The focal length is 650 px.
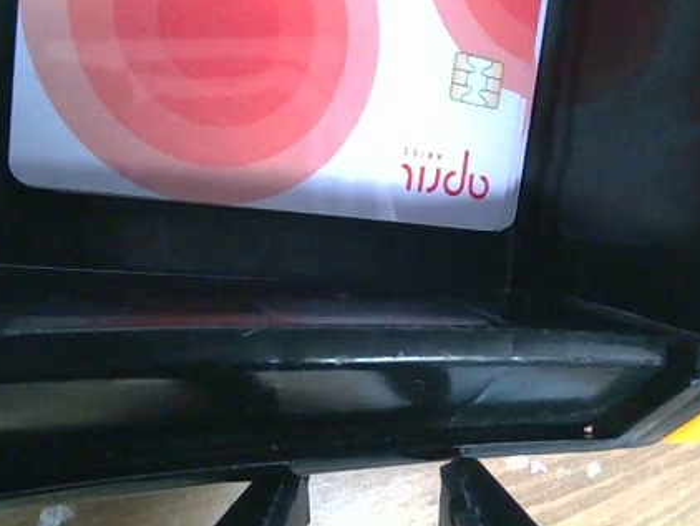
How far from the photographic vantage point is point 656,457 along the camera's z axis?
15.8cm

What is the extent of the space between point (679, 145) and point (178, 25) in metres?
0.078

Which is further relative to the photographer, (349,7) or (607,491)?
(607,491)

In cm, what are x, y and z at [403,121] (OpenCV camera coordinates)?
(1.0, -2.5, 11.5)

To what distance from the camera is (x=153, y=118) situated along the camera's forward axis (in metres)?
0.098

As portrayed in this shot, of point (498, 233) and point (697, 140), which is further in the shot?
point (498, 233)

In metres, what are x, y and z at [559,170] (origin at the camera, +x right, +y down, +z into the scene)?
(0.039, -0.017, 0.119)

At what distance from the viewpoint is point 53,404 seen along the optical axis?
0.066 m

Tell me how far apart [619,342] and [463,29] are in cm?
6.3

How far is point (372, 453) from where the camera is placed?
0.291ft

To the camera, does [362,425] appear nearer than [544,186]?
Yes

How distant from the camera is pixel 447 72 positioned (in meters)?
0.117

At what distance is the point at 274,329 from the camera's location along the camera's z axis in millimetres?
71

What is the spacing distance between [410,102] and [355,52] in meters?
0.013

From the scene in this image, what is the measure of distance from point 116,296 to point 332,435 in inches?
1.30

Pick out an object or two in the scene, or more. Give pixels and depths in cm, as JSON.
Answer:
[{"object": "black bin", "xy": [306, 395], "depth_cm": 7.7}]

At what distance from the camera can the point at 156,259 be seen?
10.4cm

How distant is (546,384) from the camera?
0.292 feet
